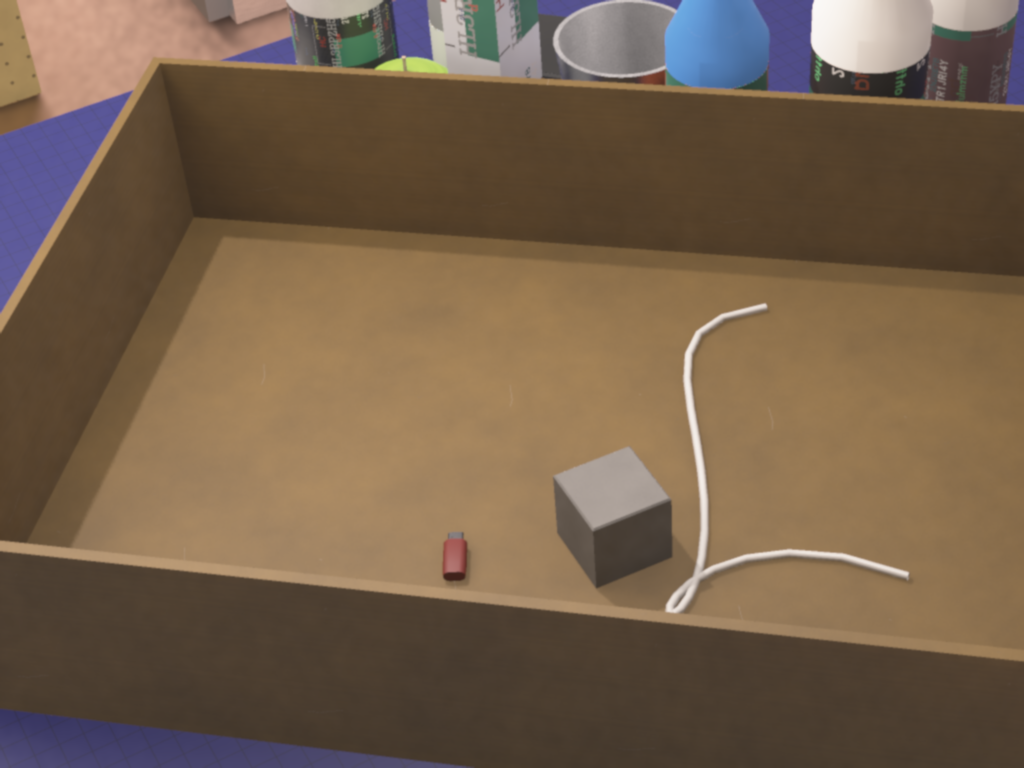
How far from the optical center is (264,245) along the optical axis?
1226mm

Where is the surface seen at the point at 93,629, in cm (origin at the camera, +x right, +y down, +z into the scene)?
(-19.5, 11.4, 90.7)

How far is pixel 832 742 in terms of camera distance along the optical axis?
85.6 cm

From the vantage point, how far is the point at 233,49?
2664mm

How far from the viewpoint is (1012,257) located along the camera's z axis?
1147 mm

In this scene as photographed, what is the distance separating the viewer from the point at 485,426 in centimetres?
109.0

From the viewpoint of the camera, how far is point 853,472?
3.427 feet

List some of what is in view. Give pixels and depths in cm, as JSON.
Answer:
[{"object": "block", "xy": [613, 516], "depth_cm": 97.1}]

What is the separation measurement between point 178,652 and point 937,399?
44.5cm

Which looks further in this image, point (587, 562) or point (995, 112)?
point (995, 112)

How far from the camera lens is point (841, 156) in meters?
1.122

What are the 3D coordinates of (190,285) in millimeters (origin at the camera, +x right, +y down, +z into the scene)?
(-198, -61, 1201)

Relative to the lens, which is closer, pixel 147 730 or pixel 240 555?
pixel 147 730

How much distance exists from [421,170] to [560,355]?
6.04 inches

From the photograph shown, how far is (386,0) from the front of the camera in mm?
1264

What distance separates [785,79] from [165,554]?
560mm

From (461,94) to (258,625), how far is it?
0.395 metres

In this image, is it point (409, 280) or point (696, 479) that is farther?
point (409, 280)
